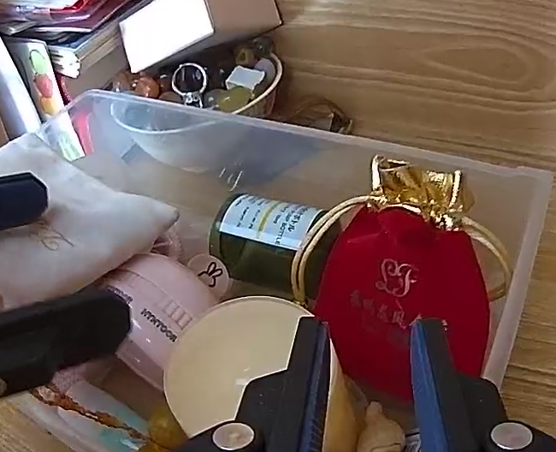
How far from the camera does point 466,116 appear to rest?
0.311 metres

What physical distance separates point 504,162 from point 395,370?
191 mm

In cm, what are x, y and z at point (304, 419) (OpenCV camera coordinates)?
(0.4, 3.3, 8.6)

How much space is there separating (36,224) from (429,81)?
0.785 ft

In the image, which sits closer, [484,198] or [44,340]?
[44,340]

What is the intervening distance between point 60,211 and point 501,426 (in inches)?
6.64

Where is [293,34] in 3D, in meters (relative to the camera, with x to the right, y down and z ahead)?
(0.008, -0.125, 0.331)

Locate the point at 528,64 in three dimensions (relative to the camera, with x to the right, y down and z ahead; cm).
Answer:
(14.2, -9.4, 27.0)

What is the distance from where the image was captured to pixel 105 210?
19.1cm

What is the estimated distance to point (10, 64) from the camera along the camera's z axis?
286 millimetres

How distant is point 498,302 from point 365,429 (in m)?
0.067

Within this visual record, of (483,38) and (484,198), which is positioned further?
(483,38)

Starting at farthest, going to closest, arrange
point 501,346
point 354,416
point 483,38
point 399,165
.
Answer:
1. point 483,38
2. point 399,165
3. point 354,416
4. point 501,346

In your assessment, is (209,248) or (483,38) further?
(483,38)

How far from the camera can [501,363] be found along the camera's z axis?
0.421 feet

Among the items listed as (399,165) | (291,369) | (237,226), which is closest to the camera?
(291,369)

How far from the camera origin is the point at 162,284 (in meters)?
0.189

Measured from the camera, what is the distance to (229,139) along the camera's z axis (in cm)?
25.5

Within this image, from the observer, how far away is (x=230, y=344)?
160 mm

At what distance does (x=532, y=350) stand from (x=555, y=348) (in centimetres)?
1.1

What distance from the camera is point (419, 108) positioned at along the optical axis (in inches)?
12.72

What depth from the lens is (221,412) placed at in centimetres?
14.5

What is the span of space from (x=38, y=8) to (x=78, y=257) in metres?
0.167
